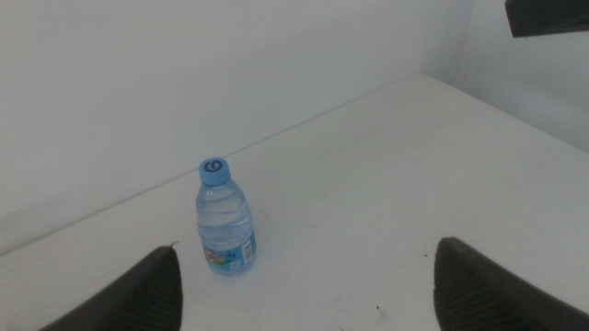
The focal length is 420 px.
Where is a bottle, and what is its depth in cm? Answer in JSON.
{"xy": [224, 216], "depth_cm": 46.6}
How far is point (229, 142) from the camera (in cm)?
71.5
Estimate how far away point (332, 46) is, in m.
0.729
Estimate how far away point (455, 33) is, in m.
0.907
